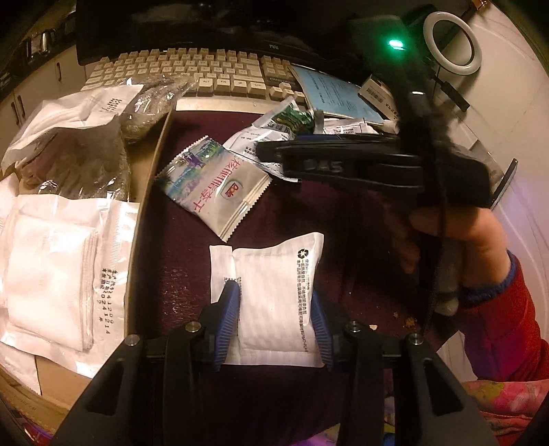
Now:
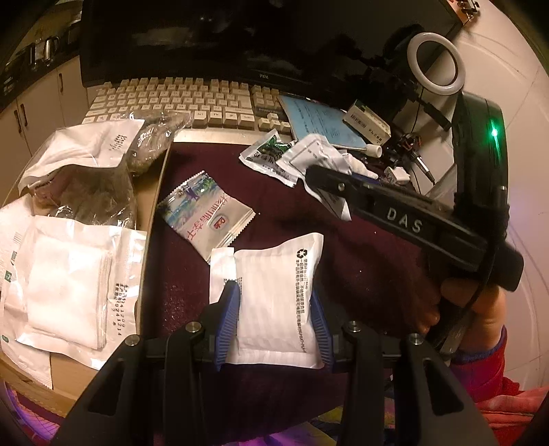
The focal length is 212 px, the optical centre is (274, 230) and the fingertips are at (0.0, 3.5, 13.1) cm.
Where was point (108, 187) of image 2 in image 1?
[98, 155]
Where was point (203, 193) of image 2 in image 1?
[209, 158]
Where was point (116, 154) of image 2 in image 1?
[107, 115]
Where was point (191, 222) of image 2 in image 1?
[197, 192]
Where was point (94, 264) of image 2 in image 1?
[78, 245]
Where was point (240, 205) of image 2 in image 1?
[254, 168]
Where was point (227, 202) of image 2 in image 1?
[239, 166]
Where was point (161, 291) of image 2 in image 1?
[159, 278]
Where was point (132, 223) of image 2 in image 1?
[124, 195]
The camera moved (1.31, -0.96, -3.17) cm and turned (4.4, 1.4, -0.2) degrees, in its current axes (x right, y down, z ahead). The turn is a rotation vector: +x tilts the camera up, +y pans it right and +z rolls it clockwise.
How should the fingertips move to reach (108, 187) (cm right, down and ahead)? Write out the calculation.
Same point in image 1: (98, 155)
Lens distortion: too large to triangulate
Depth by eye ≈ 13.6 cm
Right of the camera ≈ -14.1 cm
Down from the camera ≈ -3.7 cm
From the fingertips = (right, down, depth) − fingertips = (-14.1, -3.7, 13.6) − (0.0, 3.5, 13.1) = (-14.1, -7.2, 0.5) cm
Is that point where the fingertips would close? no
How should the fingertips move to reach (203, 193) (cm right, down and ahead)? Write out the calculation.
Same point in image 1: (209, 158)
Lens distortion: too large to triangulate
Depth by eye ≈ 20.0 cm
Right of the camera ≈ -7.0 cm
Down from the camera ≈ -3.7 cm
From the fingertips = (right, down, depth) − fingertips = (-7.0, -3.7, 20.0) − (0.0, 3.5, 13.1) = (-7.0, -7.2, 6.9) cm
Is that point where the fingertips would close? no
